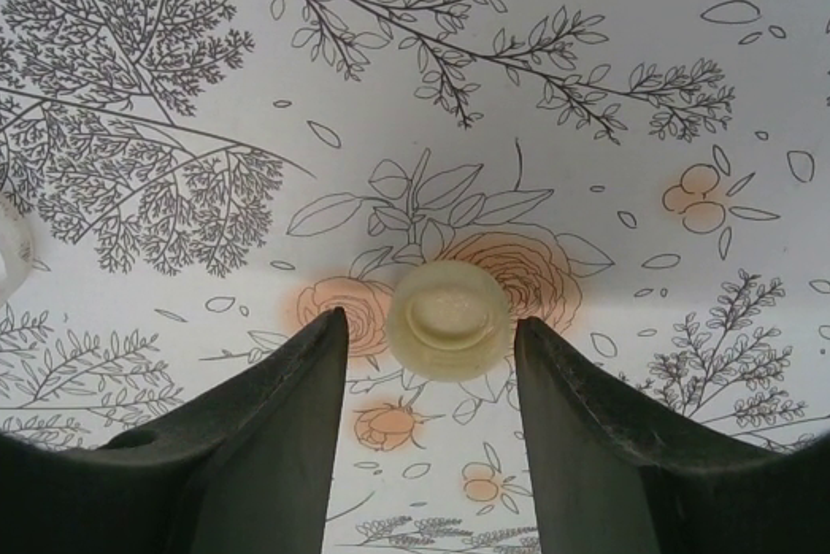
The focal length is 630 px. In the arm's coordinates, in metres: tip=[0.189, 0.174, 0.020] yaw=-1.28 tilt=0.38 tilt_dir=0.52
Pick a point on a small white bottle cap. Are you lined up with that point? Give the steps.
Small white bottle cap: at (449, 319)
Going straight down, the gripper lands at: (431, 312)
Gap right in the picture ≈ 0.005 m
Gap up in the picture ≈ -0.001 m
Picture right, in the arm's axes = (cos(yaw), sin(yaw)) = (cos(-1.28), sin(-1.28)) = (0.287, -0.958)
Picture up, in the arm's axes = (-sin(yaw), cos(yaw)) = (0.958, 0.287)
Move = gap right × picture right + gap up × picture up = 0.005 × (0.287, -0.958) + (-0.001) × (0.958, 0.287) = (0.000, -0.005) m
Target = tip + move = (0.189, 0.174) + (0.000, -0.005) = (0.189, 0.169) m
Length of the move = √(0.000² + (-0.005)²) = 0.005 m
Lined up (within 0.02 m)? 0.005 < 0.02, so yes
